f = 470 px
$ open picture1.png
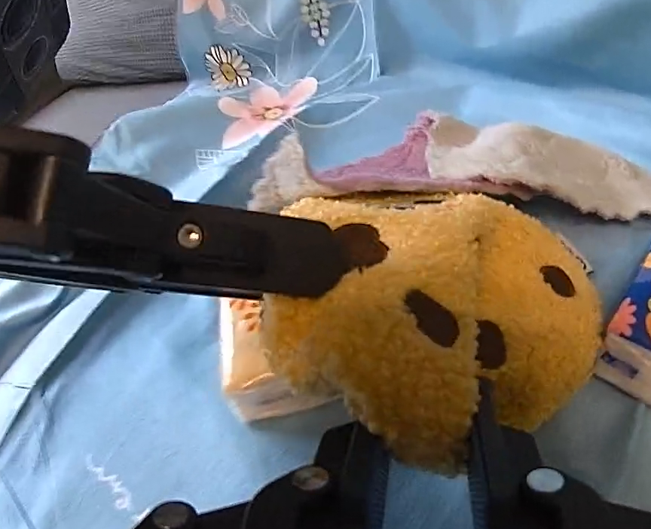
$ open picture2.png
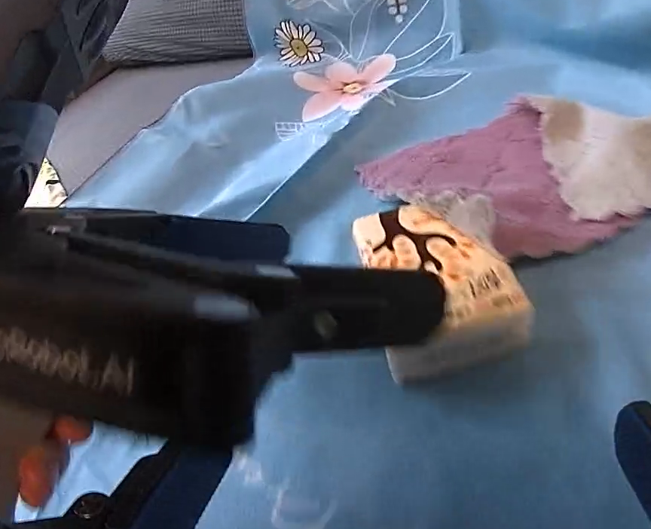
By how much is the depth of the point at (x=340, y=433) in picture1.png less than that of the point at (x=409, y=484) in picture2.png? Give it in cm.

3.6

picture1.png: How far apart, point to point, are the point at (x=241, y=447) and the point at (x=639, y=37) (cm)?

31.8

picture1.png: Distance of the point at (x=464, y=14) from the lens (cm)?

30.6

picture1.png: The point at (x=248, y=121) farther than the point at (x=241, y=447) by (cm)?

25.8

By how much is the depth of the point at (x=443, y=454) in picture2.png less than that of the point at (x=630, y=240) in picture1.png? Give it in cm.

3.5

